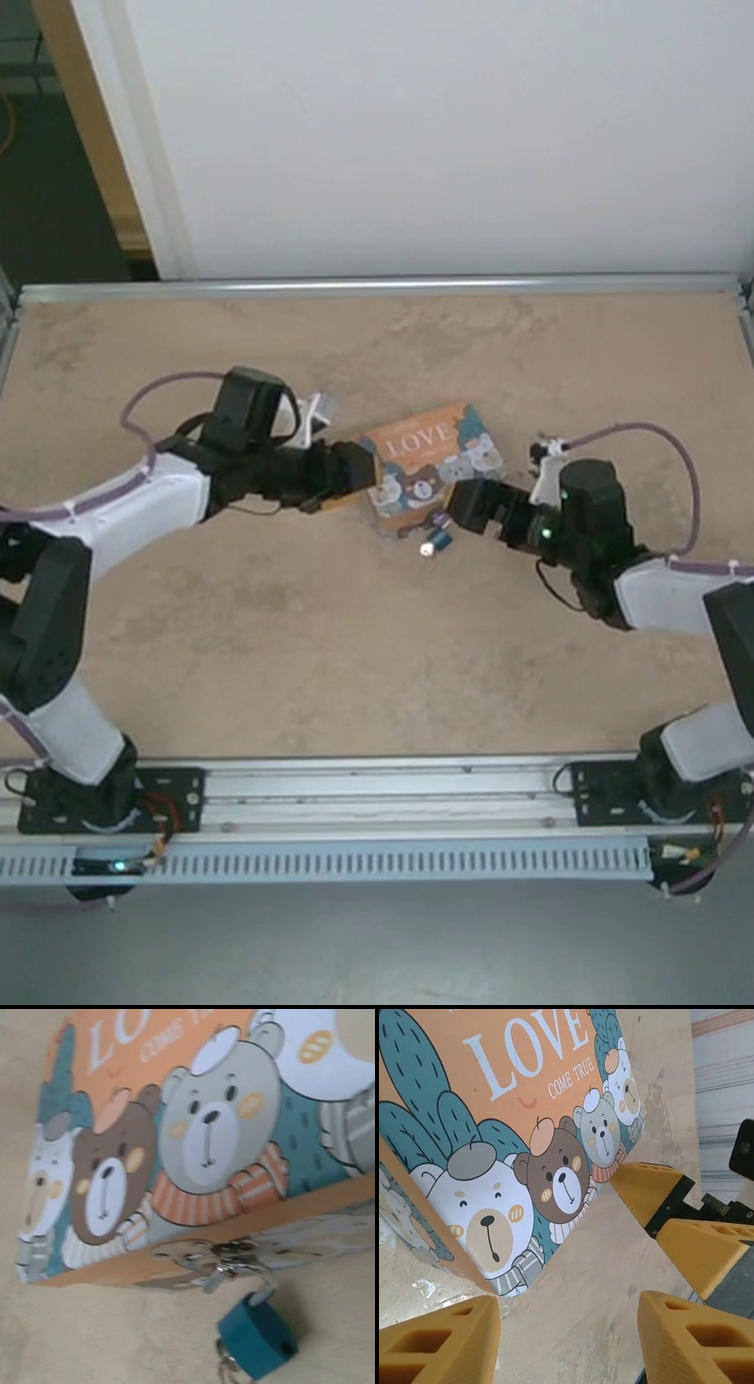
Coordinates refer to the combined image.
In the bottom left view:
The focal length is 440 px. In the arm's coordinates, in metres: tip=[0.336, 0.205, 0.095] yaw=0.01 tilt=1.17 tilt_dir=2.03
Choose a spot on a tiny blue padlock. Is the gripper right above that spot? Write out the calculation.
Tiny blue padlock: at (258, 1334)
Spot straight below the gripper: (366, 1322)
Offset right in the picture ~ -0.029 m
Offset up in the picture ~ -0.004 m
Picture right, in the arm's axes = (cos(yaw), sin(yaw)) = (cos(0.01), sin(0.01)) = (1.000, 0.010)
Picture up, in the arm's axes = (-sin(yaw), cos(yaw)) = (-0.010, 1.000)
Move = offset right * picture right + offset up * picture up = -0.029 * (1.000, 0.010) + (-0.004) * (-0.010, 1.000) = (-0.029, -0.004) m
New position = tip + move = (0.336, 0.205) + (-0.029, -0.004) = (0.307, 0.201) m
Distance to move = sqrt((-0.029)**2 + (-0.004)**2) = 0.029 m
Lined up (within 0.02 m)? 0.029 >= 0.02, so no
